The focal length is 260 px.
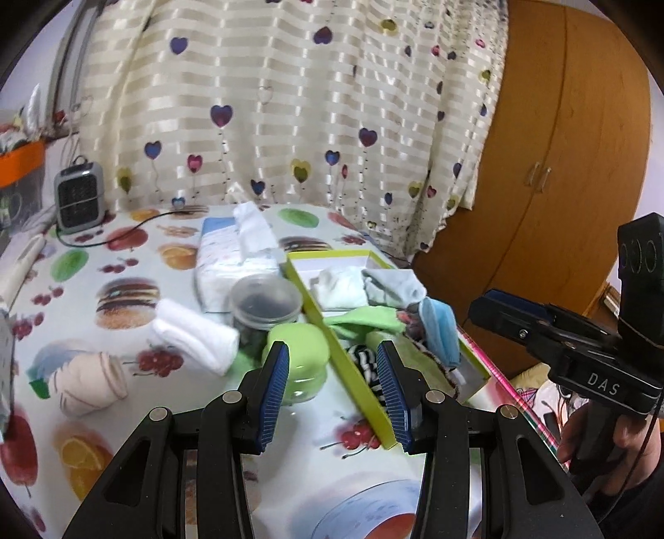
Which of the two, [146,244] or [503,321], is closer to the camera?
[503,321]

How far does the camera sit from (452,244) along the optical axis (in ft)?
3.364

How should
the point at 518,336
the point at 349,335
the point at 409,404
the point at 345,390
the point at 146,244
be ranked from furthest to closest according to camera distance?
the point at 146,244 → the point at 349,335 → the point at 345,390 → the point at 518,336 → the point at 409,404

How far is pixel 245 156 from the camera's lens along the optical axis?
608mm

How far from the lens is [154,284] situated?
0.930ft

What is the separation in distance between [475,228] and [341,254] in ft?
2.598

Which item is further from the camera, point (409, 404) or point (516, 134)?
point (516, 134)

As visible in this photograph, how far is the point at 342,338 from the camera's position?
283mm

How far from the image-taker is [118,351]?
19.0cm

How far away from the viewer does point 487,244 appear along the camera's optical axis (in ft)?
2.893

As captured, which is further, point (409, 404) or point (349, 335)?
point (349, 335)

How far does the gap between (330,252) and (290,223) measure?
17.1 cm

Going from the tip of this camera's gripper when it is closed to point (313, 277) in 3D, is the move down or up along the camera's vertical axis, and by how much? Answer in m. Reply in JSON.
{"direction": "up", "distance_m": 0.041}

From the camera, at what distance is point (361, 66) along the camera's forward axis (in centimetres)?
55.8

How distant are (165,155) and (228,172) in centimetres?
19.4

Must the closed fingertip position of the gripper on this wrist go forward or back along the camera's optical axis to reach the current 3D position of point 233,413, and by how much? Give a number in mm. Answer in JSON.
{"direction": "back", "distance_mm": 62}

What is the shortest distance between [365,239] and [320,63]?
506 millimetres

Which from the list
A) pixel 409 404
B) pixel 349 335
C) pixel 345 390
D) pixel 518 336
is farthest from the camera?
pixel 349 335

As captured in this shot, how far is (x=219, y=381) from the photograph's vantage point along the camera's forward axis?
8.26 inches

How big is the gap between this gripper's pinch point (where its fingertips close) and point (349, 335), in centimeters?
14.6

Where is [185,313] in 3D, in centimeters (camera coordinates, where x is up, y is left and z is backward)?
(-3.1, 14.5, -22.3)

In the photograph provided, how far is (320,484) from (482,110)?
1145 millimetres

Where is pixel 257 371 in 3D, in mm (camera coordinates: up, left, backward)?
(-36, 29, -95)

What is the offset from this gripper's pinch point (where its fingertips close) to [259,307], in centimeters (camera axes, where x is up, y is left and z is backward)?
(1.1, 6.4, -9.1)

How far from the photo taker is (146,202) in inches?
19.98

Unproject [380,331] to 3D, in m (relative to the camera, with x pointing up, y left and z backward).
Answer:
(-0.051, -0.050, -0.251)

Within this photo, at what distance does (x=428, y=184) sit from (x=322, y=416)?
3.186 feet
